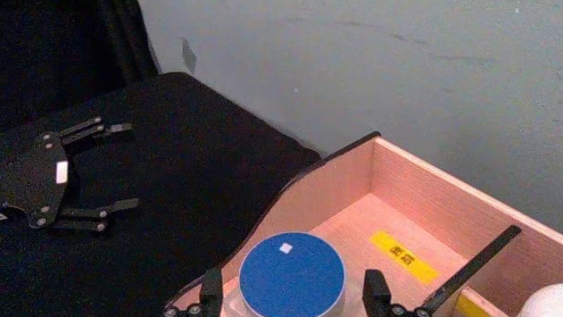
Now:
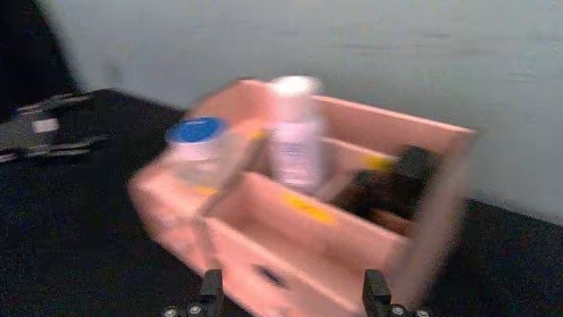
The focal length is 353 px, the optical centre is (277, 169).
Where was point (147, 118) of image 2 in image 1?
[219, 125]
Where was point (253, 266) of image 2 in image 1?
out of view
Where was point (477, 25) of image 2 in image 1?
out of view
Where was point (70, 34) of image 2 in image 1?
[148, 3]
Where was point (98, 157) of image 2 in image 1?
[151, 178]
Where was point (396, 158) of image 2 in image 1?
out of view
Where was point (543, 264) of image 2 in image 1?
out of view
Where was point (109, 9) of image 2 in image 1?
out of view
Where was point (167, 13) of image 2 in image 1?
out of view
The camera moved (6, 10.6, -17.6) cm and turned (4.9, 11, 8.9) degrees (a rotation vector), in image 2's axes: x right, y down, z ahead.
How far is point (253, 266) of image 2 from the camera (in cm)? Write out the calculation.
In image 1: out of view, so can't triangulate
Estimated depth: about 29.1 cm
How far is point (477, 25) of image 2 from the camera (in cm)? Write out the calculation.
In image 1: out of view, so can't triangulate
Estimated depth: about 32.8 cm
